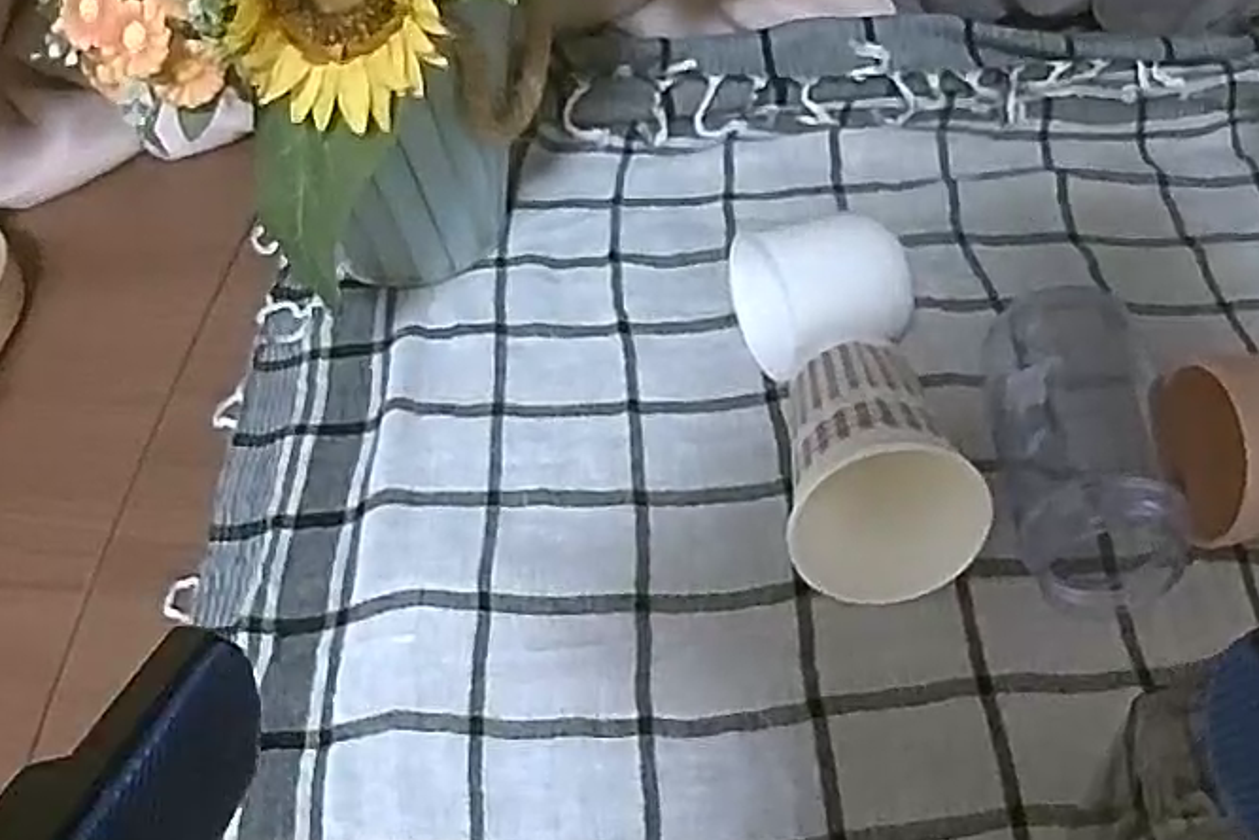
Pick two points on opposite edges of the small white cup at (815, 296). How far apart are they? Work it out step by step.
Physical size ≈ 8.0 cm
Endpoints: (735, 313), (911, 277)
Size in pixels = √((911 - 735)² + (313 - 277)²) = 180 px
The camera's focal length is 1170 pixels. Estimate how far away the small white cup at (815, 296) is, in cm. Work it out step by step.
Depth = focal length · physical size / size in pixels = 1170 · 8.0 / 180 = 52.0 cm
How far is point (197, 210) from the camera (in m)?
0.650
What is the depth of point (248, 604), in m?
0.424
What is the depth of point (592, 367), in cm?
52.5
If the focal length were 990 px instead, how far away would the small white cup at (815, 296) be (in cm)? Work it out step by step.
Depth = focal length · physical size / size in pixels = 990 · 8.0 / 180 = 44.0 cm
